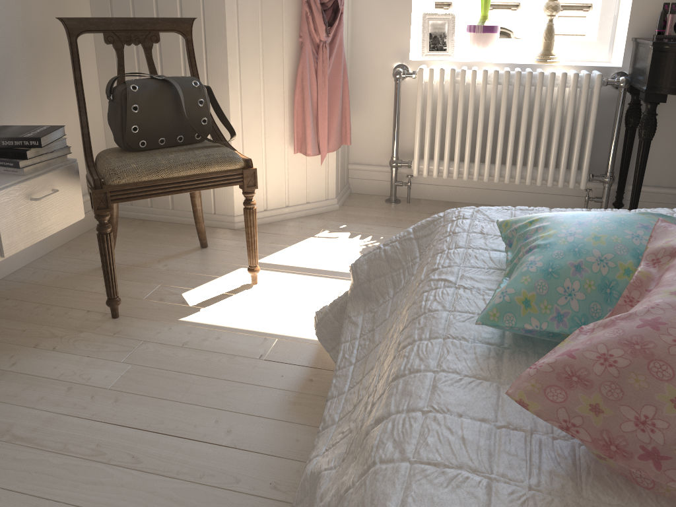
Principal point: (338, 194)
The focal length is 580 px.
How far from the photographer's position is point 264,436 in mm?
1331

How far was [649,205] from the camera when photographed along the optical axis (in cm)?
273

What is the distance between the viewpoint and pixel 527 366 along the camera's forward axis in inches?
29.0

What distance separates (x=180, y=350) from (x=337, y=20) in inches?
60.2

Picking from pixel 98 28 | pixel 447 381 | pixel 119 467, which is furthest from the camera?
pixel 98 28

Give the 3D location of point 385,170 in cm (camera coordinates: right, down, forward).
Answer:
(24, -12, 299)

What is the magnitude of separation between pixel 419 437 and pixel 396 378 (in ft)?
0.45

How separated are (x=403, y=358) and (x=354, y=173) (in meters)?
2.28

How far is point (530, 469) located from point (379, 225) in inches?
80.8

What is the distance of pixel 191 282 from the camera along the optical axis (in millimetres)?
2064

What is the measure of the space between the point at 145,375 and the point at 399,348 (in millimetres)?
947

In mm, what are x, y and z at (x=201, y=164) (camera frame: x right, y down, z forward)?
(-436, -96, 1855)

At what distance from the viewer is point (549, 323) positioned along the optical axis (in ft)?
2.48

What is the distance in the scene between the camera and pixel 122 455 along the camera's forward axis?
1.27 metres

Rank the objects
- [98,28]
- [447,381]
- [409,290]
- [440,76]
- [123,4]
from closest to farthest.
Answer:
[447,381], [409,290], [98,28], [123,4], [440,76]

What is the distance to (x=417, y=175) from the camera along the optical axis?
9.21 feet

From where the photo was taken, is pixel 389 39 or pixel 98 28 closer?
pixel 98 28

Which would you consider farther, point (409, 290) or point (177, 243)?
point (177, 243)

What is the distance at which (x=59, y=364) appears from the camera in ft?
5.20

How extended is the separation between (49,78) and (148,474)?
5.29 ft

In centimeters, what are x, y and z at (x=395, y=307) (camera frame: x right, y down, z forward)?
(12, 23, 120)

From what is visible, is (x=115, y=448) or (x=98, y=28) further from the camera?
(x=98, y=28)

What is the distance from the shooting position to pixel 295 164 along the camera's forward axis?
2.65m
